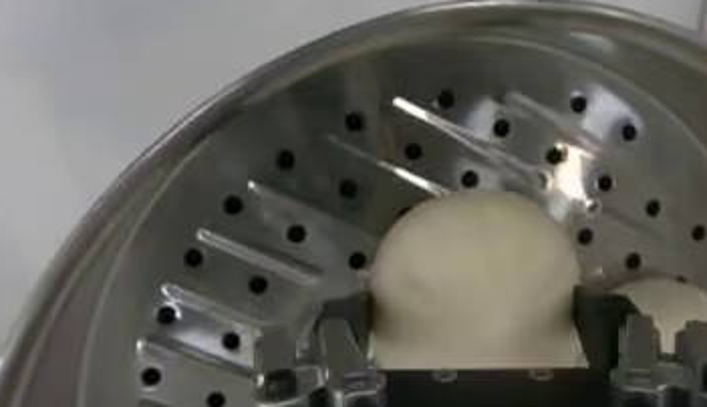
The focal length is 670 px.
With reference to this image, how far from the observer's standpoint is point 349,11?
0.382m

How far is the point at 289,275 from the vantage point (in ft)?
0.825

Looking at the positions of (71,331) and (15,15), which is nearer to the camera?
(71,331)

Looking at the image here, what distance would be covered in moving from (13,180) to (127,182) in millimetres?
253

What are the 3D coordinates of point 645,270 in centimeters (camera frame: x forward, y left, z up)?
(26.5, -12.2, -2.8)

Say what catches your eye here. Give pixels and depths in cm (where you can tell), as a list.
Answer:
- baozi (476, 246)
- tray (260, 256): 24.9 cm

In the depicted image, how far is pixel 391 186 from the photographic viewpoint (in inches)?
9.80

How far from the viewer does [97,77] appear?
378 millimetres

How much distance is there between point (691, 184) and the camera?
0.846 ft

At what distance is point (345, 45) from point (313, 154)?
3.05 inches

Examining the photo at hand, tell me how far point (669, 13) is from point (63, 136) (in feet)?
1.208

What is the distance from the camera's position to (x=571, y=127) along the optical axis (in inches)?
9.87

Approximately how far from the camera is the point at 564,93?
24.7cm

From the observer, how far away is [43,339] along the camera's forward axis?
0.651 ft

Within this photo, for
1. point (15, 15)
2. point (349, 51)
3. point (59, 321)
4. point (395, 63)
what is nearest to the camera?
point (349, 51)

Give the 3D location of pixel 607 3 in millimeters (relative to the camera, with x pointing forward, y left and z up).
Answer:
(390, -158, 125)

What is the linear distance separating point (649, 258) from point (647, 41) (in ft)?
0.389

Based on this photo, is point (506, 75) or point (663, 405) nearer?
point (663, 405)
